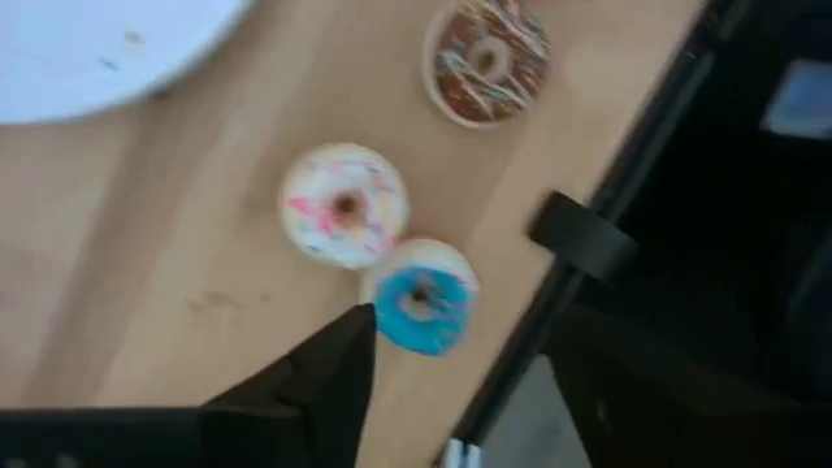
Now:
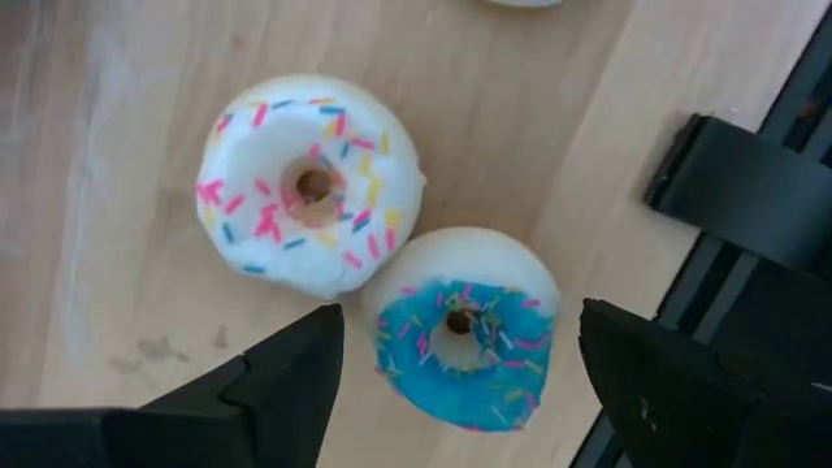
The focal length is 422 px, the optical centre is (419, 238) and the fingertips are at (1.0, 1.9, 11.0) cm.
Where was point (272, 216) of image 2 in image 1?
[327, 220]
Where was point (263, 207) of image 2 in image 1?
[323, 214]
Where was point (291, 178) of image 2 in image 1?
[338, 201]
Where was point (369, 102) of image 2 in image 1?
[387, 164]
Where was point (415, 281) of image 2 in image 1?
[401, 266]
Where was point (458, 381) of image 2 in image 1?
[416, 326]
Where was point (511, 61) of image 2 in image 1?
[460, 152]
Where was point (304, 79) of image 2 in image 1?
[352, 148]
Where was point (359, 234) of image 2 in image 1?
[375, 236]
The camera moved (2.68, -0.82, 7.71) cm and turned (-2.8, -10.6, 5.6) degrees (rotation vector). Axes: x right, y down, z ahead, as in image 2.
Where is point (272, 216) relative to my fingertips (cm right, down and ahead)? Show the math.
Match in image 1: (327, 220)
Lens distortion: small
Without the rotation = (327, 220) rotated by (2.8, 10.6, -5.6) degrees = (404, 205)
Parallax in x = 404 - 272 = 132 px
Pixels from centre = 404 - 419 = -15 px
Depth = (focal length * move right - pixels from centre * move ahead) / parallax = (422 * 2.68 - (-15) * 7.71) / 132 = (1130.96 - (-115.65)) / 132 = 1246.61 / 132 = 9.4 cm
Right of the camera = (x - centre x) * depth / focal length = (272 - 419) * 9.4 / 422 = -3.3 cm
Down from the camera = (y - centre y) * depth / focal length = (216 - 238) * 9.4 / 422 = -0.5 cm
Offset = (right, down, depth) - fingertips = (-3.3, -0.5, 9.4) - (1.0, 1.9, 11.0) = (-4.3, -2.4, -1.6) cm
Between the fingers? no
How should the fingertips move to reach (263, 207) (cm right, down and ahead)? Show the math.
Match in image 1: (323, 214)
Lens distortion: small
Without the rotation = (323, 214) rotated by (2.8, 10.6, -5.6) degrees = (400, 200)
Parallax in x = 400 - 263 = 137 px
Pixels from centre = 400 - 419 = -19 px
Depth = (focal length * move right - pixels from centre * move ahead) / parallax = (422 * 2.68 - (-19) * 7.71) / 137 = (1130.96 - (-146.49)) / 137 = 1277.45 / 137 = 9.3 cm
Right of the camera = (x - centre x) * depth / focal length = (263 - 419) * 9.3 / 422 = -3.4 cm
Down from the camera = (y - centre y) * depth / focal length = (207 - 238) * 9.3 / 422 = -0.7 cm
Offset = (right, down, depth) - fingertips = (-3.4, -0.7, 9.3) - (1.0, 1.9, 11.0) = (-4.4, -2.6, -1.7) cm
Between the fingers? no
